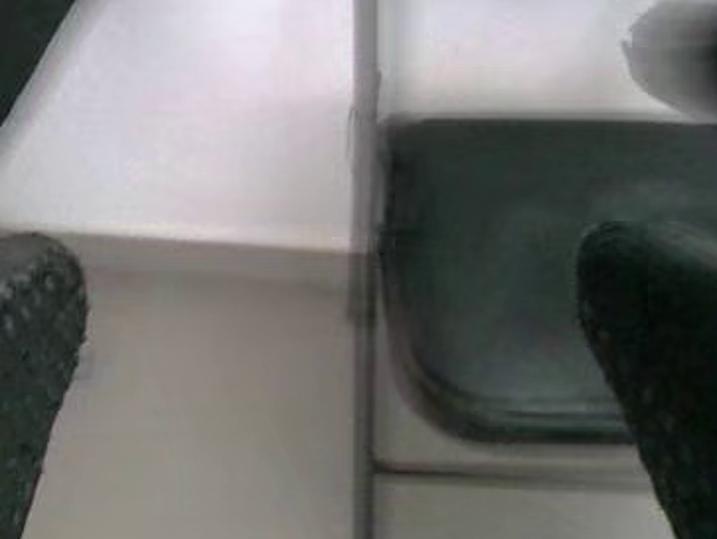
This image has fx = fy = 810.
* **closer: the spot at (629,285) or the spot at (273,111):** the spot at (629,285)
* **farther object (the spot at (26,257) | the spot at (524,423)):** the spot at (524,423)
